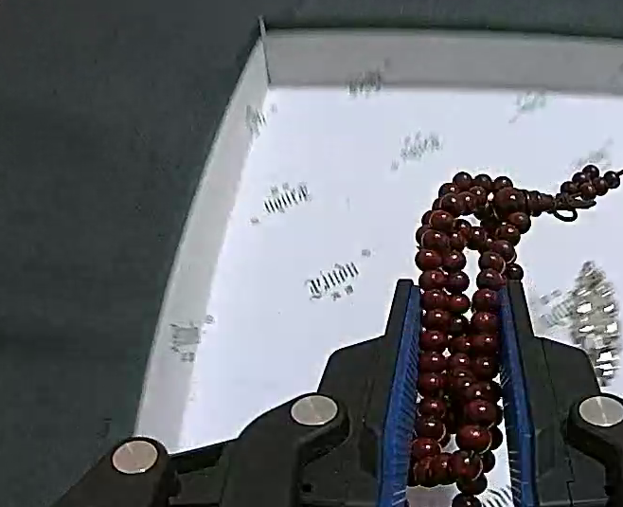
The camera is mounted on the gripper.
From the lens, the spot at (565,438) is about 75 millimeters away.
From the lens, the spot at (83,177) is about 241 millimeters away.
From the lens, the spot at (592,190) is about 138 millimeters away.
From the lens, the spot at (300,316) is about 191 millimeters away.
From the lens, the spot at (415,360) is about 107 millimeters away.
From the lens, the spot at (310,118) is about 250 millimeters away.
